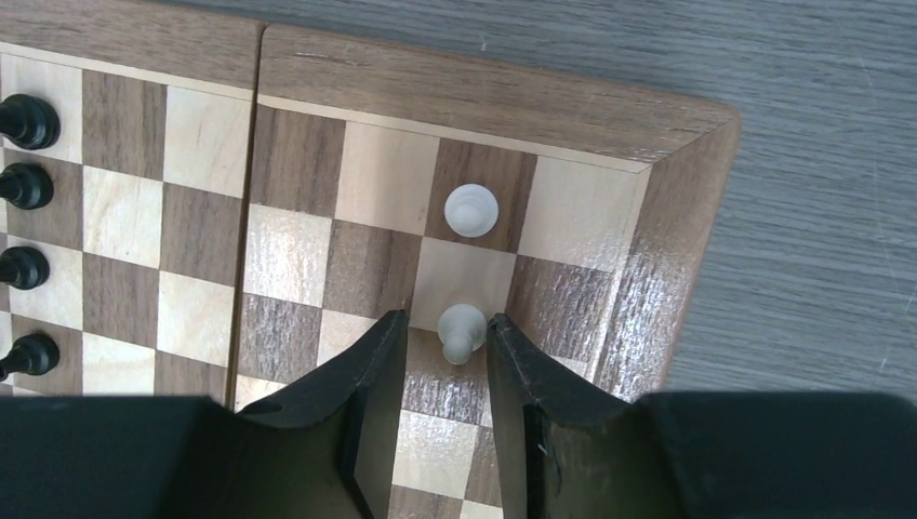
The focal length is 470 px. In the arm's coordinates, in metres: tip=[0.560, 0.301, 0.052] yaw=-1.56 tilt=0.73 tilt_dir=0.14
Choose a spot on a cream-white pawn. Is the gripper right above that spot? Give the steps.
Cream-white pawn: pixel (463, 321)
Spot straight below the gripper: (443, 321)
Error right in the picture ≈ 0.007 m
Error up in the picture ≈ 0.000 m
Picture right, in the arm's axes = (cos(yaw), sin(yaw)) = (cos(-1.56), sin(-1.56)) = (0.011, -1.000)
Picture up, in the arm's axes = (-sin(yaw), cos(yaw)) = (1.000, 0.011)
Move = error right × picture right + error up × picture up = 0.007 × (0.011, -1.000) + 0.000 × (1.000, 0.011) = (0.000, -0.007) m
New position = tip + move = (0.560, 0.301) + (0.000, -0.007) = (0.560, 0.294) m
Length of the move = √(0.000² + (-0.007)²) = 0.007 m
Lined up (within 0.02 m)? 0.007 < 0.02, so yes
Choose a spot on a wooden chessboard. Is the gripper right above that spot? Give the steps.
Wooden chessboard: pixel (234, 248)
Spot straight below the gripper: (443, 321)
Error right in the picture ≈ -0.071 m
Error up in the picture ≈ 0.023 m
Picture right, in the arm's axes = (cos(yaw), sin(yaw)) = (cos(-1.56), sin(-1.56)) = (0.011, -1.000)
Picture up, in the arm's axes = (-sin(yaw), cos(yaw)) = (1.000, 0.011)
Move = error right × picture right + error up × picture up = -0.071 × (0.011, -1.000) + 0.023 × (1.000, 0.011) = (0.022, 0.071) m
New position = tip + move = (0.560, 0.301) + (0.022, 0.071) = (0.582, 0.372) m
Length of the move = √(0.022² + 0.071²) = 0.074 m
Lined up (within 0.02 m)? 0.074 ≥ 0.02, so no
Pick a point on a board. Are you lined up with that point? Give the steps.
Board: pixel (393, 123)
Spot straight below the gripper: (443, 321)
Error right in the picture ≈ -0.014 m
Error up in the picture ≈ 0.061 m
Picture right, in the arm's axes = (cos(yaw), sin(yaw)) = (cos(-1.56), sin(-1.56)) = (0.011, -1.000)
Picture up, in the arm's axes = (-sin(yaw), cos(yaw)) = (1.000, 0.011)
Move = error right × picture right + error up × picture up = -0.014 × (0.011, -1.000) + 0.061 × (1.000, 0.011) = (0.061, 0.015) m
New position = tip + move = (0.560, 0.301) + (0.061, 0.015) = (0.621, 0.316) m
Length of the move = √(0.061² + 0.015²) = 0.063 m
Lined up (within 0.02 m)? 0.063 ≥ 0.02, so no
